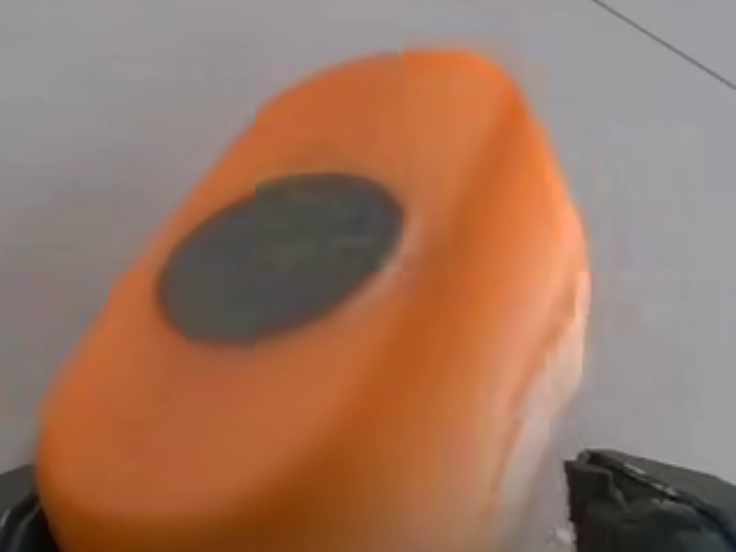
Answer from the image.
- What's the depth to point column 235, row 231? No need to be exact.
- about 8 cm
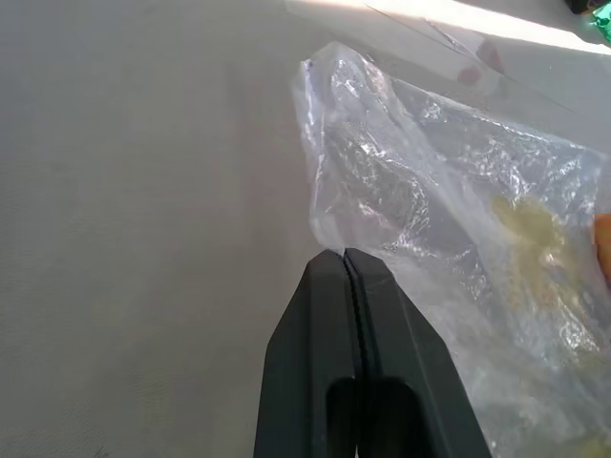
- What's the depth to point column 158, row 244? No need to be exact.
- about 12 cm
